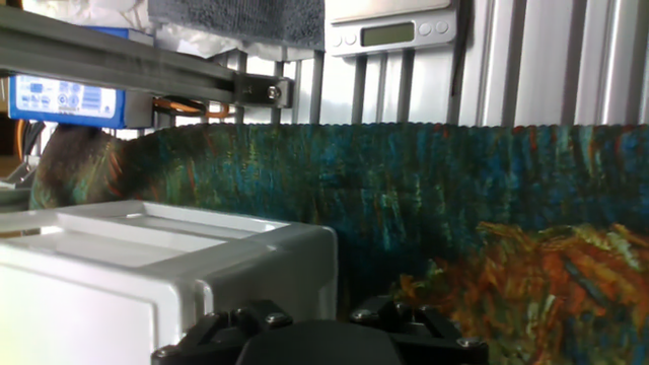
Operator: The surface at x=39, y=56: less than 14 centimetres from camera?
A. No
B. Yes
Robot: A
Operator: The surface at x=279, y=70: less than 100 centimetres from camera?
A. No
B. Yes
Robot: B
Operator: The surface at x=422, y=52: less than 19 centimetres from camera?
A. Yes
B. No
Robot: B
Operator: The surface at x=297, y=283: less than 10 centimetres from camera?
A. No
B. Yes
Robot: A
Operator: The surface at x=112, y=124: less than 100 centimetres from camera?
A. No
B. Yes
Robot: B
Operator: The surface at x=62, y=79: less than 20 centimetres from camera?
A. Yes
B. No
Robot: B
